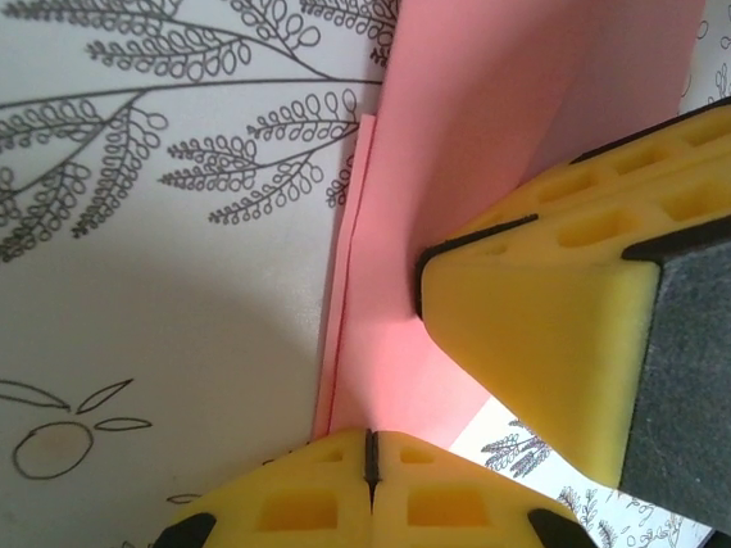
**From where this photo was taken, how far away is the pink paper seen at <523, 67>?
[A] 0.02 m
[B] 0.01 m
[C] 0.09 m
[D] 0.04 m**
C

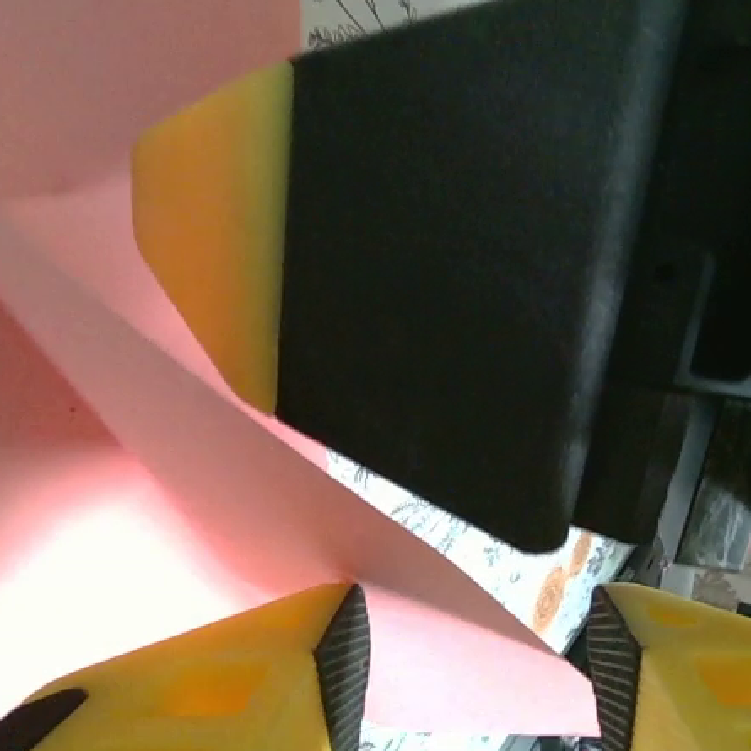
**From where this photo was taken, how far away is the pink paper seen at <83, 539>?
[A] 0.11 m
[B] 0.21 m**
A

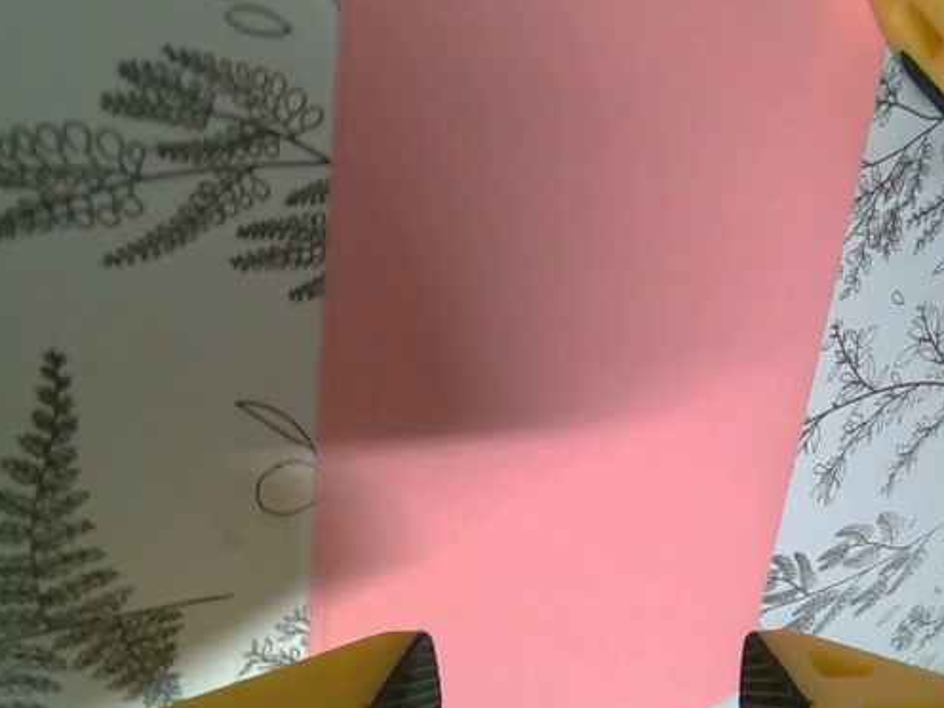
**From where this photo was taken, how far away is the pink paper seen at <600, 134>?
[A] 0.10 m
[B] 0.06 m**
A

